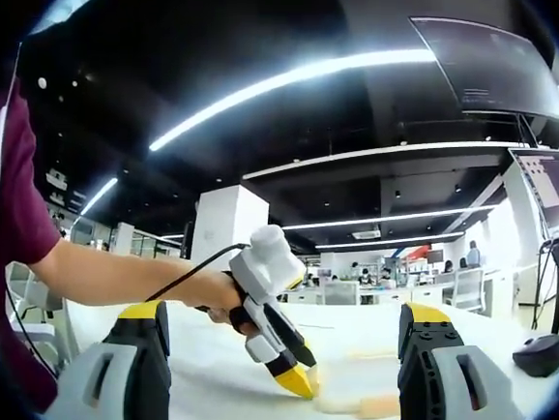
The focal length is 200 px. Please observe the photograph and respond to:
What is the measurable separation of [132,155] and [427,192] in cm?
598.9

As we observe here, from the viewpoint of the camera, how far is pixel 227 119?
2.53m

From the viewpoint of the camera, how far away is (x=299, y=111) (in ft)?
7.88

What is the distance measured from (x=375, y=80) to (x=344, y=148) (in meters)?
1.26

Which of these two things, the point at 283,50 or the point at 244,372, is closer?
the point at 244,372

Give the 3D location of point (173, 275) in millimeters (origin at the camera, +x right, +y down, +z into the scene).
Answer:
(-117, 70, 195)

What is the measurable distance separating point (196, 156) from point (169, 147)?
507 mm

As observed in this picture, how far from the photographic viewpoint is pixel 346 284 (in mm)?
2098

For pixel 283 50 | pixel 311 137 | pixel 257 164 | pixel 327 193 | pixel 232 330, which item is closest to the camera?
pixel 232 330

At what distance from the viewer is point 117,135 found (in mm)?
2515

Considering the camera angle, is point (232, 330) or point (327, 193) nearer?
point (232, 330)

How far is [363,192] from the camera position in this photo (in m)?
3.86

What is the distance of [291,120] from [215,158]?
1441mm

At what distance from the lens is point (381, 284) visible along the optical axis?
9.225ft

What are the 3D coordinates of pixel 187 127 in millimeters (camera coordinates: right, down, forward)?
(-1158, -1044, 2235)

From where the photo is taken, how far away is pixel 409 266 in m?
4.88

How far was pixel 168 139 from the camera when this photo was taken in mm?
2418

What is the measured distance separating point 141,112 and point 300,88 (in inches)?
88.26

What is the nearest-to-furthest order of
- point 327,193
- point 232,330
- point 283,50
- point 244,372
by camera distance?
point 244,372 → point 232,330 → point 283,50 → point 327,193

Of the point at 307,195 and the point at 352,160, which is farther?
the point at 307,195

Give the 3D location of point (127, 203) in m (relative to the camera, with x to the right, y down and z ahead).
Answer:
(-4.244, -0.218, 4.548)

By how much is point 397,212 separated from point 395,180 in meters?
1.44

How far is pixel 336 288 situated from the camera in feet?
7.08
